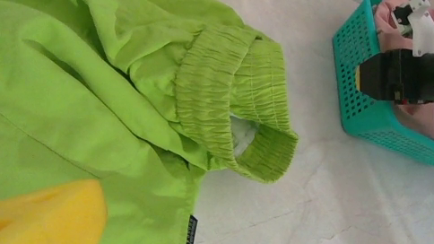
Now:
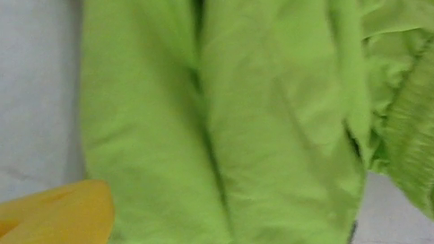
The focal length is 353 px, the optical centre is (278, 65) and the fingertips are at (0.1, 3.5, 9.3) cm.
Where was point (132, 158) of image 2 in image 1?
out of view
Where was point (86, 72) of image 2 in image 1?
out of view
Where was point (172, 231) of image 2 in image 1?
out of view
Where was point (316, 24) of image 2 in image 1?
[49, 80]
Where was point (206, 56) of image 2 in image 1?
out of view
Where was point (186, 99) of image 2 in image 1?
out of view
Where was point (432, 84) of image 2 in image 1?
[192, 80]
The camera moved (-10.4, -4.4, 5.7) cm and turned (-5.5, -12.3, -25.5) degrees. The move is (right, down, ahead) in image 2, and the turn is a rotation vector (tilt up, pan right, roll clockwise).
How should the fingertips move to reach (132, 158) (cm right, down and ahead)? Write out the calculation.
Same point in image 1: out of view, so can't triangulate
Depth ~ 16.5 cm
Right of the camera = (x - centre x) * depth / focal length = (132 - 278) * 16.5 / 353 = -6.8 cm
Down from the camera = (y - centre y) * depth / focal length = (158 - 65) * 16.5 / 353 = 4.3 cm
From the fingertips = (right, down, depth) - fingertips = (-6.8, 4.3, 16.5) - (0.1, 3.5, 9.3) = (-6.9, 0.8, 7.2) cm
Would closing now pinch that exact spot? no
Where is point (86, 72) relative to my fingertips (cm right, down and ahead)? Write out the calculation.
Same point in image 1: out of view, so can't triangulate
Depth ~ 15.8 cm
Right of the camera = (x - centre x) * depth / focal length = (86 - 278) * 15.8 / 353 = -8.6 cm
Down from the camera = (y - centre y) * depth / focal length = (72 - 65) * 15.8 / 353 = 0.3 cm
From the fingertips = (right, down, depth) - fingertips = (-8.6, 0.3, 15.8) - (0.1, 3.5, 9.3) = (-8.7, -3.2, 6.5) cm
Would closing now pinch that exact spot? no
